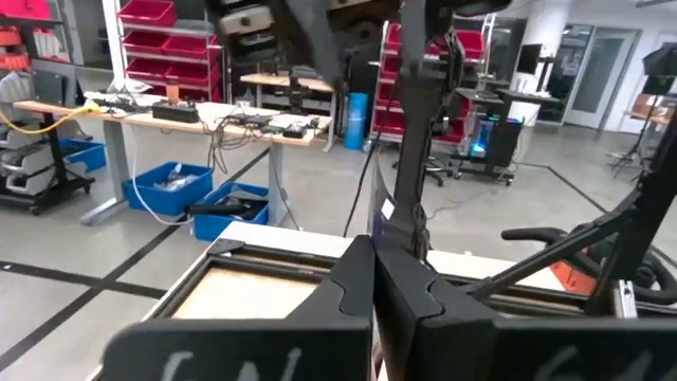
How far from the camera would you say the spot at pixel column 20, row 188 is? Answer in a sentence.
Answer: In camera coordinates, the spot at pixel column 20, row 188 has a depth of 227 cm.
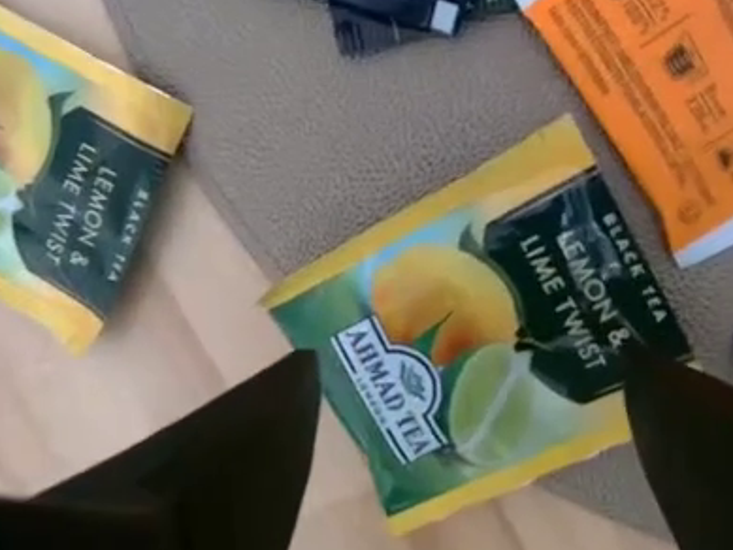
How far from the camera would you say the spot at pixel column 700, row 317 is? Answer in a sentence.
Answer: In camera coordinates, the spot at pixel column 700, row 317 has a depth of 12 cm.
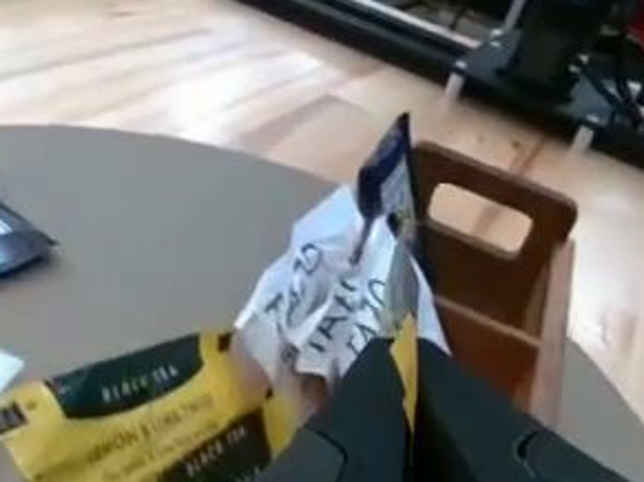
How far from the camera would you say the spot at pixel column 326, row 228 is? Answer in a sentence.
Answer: In camera coordinates, the spot at pixel column 326, row 228 has a depth of 19 cm.
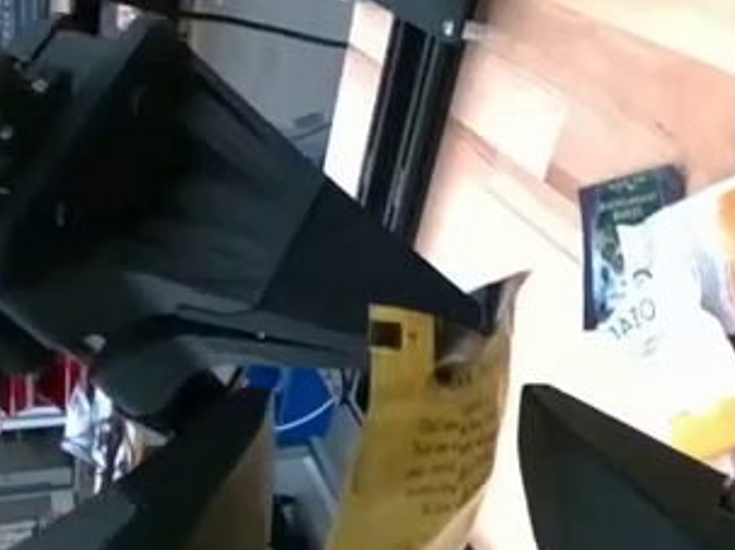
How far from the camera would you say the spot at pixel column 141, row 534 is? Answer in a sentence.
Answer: In camera coordinates, the spot at pixel column 141, row 534 has a depth of 6 cm.
